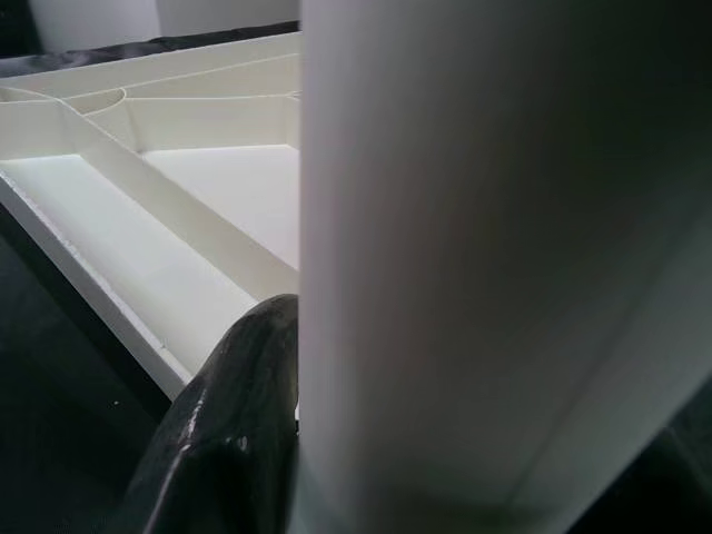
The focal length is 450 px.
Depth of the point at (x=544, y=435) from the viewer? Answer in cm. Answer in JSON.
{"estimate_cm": 6.3}
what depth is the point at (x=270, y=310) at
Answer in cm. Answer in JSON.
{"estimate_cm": 7.6}
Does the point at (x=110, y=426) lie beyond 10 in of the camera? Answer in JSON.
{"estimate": false}
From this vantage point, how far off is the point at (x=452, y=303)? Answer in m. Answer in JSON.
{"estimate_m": 0.054}
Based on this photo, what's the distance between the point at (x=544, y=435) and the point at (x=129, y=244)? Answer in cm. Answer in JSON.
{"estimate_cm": 16.6}
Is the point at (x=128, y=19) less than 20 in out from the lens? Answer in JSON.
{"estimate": false}
